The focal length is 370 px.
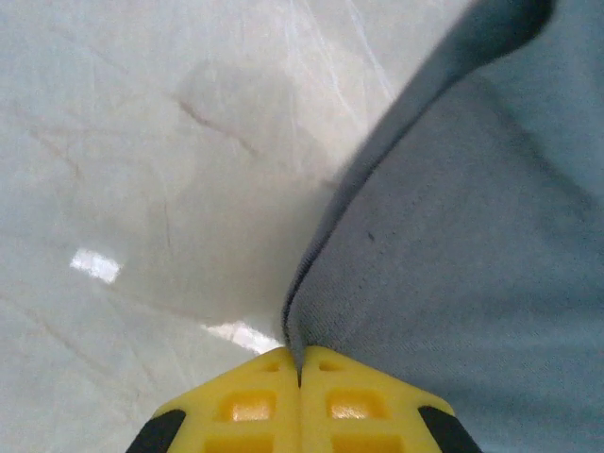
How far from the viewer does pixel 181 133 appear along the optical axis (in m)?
0.09

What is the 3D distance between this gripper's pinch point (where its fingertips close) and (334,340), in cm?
1.8

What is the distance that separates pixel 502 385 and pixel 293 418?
3.97 inches

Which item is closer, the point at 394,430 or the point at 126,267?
the point at 394,430

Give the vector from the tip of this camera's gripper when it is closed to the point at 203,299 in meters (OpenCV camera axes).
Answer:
(-0.027, -0.015, 0.012)

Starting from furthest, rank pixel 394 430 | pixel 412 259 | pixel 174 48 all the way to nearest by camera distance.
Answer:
1. pixel 412 259
2. pixel 174 48
3. pixel 394 430

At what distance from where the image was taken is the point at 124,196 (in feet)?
0.31

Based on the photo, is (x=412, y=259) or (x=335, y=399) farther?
(x=412, y=259)

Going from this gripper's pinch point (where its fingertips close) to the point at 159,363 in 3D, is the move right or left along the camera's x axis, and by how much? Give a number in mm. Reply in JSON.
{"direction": "left", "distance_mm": 41}

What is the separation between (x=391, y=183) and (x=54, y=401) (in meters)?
0.12

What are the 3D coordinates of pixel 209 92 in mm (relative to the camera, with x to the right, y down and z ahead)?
(-21, -33, 91)

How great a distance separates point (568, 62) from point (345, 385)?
0.10m

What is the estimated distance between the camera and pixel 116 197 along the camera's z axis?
9.4 centimetres

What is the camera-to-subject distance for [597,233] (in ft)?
0.39

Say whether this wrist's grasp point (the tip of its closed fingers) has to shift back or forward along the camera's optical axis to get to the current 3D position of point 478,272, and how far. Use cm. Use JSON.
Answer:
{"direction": "forward", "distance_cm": 2.1}

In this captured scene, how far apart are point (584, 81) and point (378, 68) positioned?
0.191 ft

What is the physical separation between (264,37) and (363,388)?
8.2 centimetres

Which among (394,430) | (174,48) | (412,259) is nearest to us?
(394,430)

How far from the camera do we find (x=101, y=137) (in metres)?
0.09

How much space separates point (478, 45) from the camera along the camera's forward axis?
0.10 meters

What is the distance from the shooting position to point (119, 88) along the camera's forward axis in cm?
8.7

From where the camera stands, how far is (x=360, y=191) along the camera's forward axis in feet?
0.34

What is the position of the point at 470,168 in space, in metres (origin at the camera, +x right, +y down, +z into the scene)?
(0.050, -0.017, 0.106)

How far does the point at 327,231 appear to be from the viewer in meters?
0.11

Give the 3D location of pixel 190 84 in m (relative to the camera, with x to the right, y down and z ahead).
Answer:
(-0.026, -0.035, 0.090)

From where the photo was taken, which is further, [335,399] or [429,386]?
[429,386]

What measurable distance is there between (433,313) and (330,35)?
0.08m
